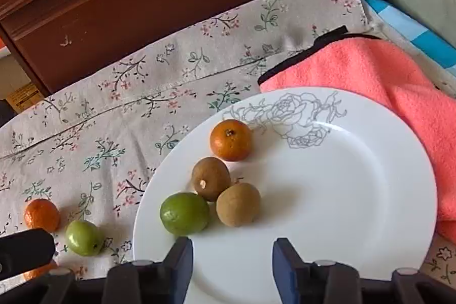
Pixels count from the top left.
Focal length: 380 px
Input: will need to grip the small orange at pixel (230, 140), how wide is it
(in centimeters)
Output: 3.0 cm
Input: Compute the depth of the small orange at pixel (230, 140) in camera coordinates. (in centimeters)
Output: 26.8 cm
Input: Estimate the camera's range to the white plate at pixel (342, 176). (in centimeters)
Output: 24.1 cm
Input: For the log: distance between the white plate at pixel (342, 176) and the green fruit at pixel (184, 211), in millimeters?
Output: 106 mm
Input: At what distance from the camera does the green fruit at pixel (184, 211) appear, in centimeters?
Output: 24.2 cm
